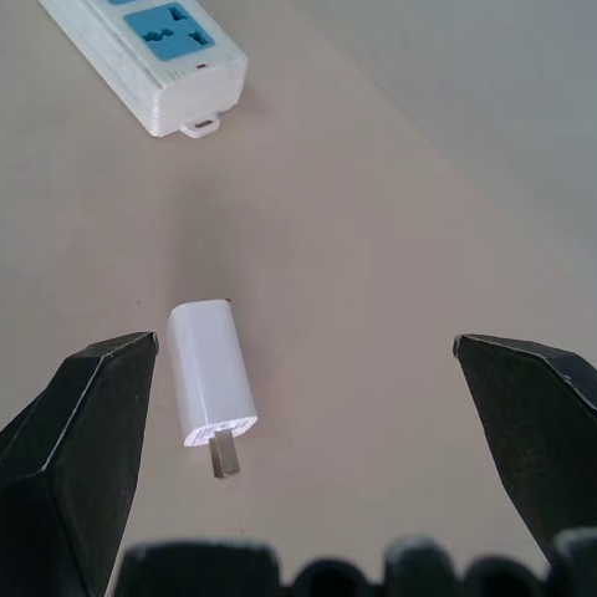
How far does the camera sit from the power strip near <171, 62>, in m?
Maybe 0.243 m.
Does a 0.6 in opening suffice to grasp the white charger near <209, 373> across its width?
nope
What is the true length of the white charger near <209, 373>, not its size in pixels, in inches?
About 2.8 in, I think.
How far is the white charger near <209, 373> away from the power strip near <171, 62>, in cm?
It comes to 15.8 cm.
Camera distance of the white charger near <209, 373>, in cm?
Its depth is about 19.0 cm.
